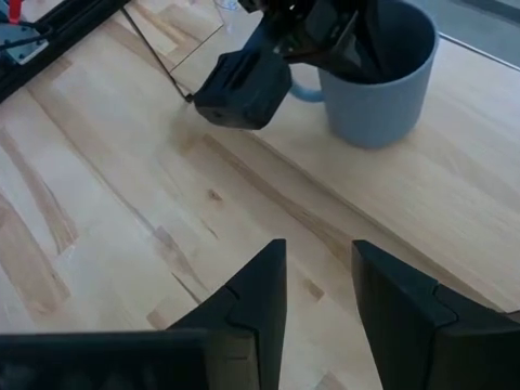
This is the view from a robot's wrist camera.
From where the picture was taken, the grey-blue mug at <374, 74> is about 24cm away.
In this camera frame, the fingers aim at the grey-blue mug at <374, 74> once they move up.
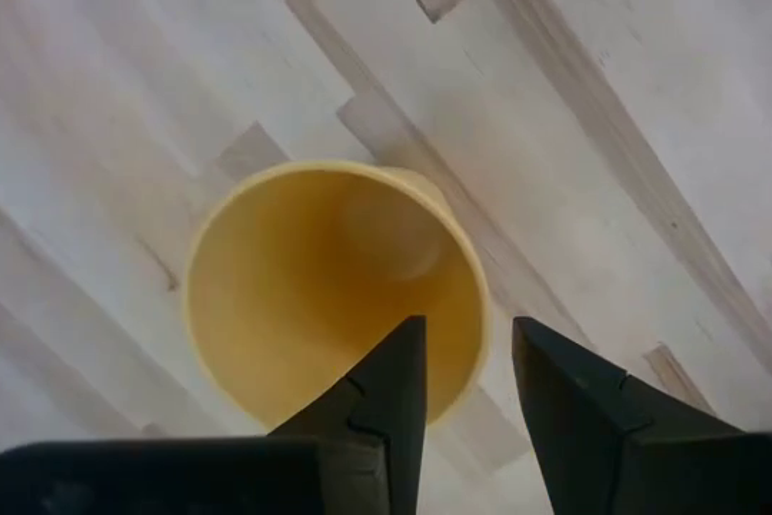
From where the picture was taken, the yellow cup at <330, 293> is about 20cm away.
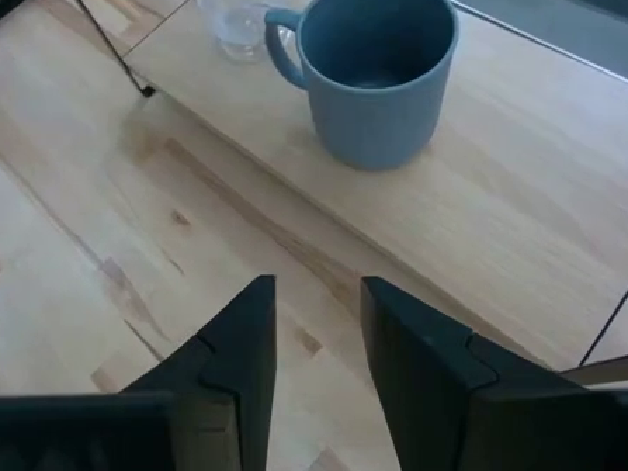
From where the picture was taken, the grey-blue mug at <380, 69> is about 32cm away.
